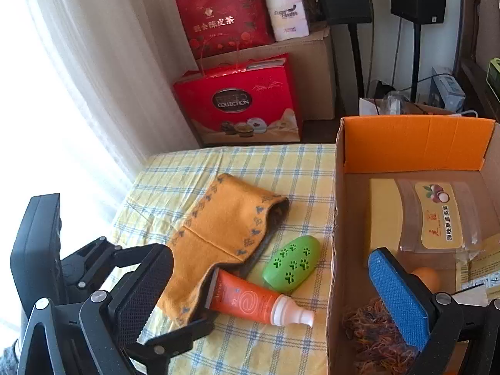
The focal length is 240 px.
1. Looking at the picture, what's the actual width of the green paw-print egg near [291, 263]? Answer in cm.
Around 4.5cm, I'd say.
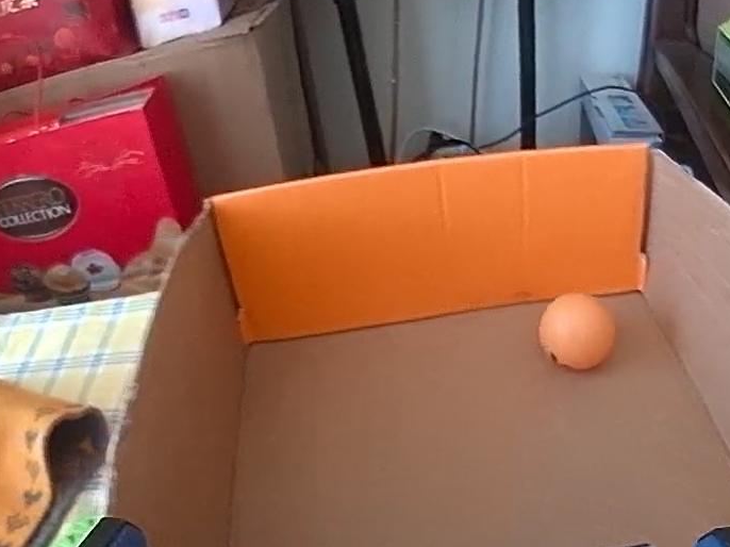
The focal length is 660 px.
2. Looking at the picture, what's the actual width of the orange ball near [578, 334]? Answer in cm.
Around 4.0cm, I'd say.
